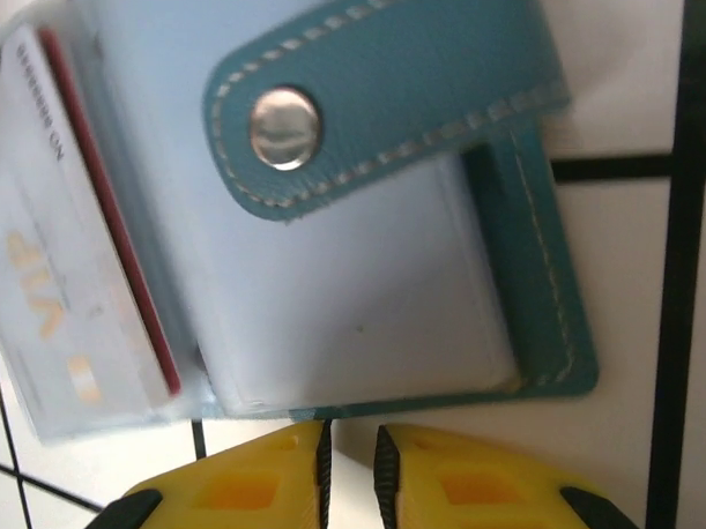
> Relative to the camera, is the spot at pixel [570, 110] nearer than the pale VIP card @ [61, 292]?
Yes
> Distance of the spot at pixel [596, 436] from the lens?
Approximately 7.2 centimetres
> depth check: the spot at pixel [9, 424] vs the spot at pixel [372, 132], which is farther
The spot at pixel [9, 424]
> Estimate how far from the lens the spot at pixel [399, 225] is.
Approximately 6.6 centimetres
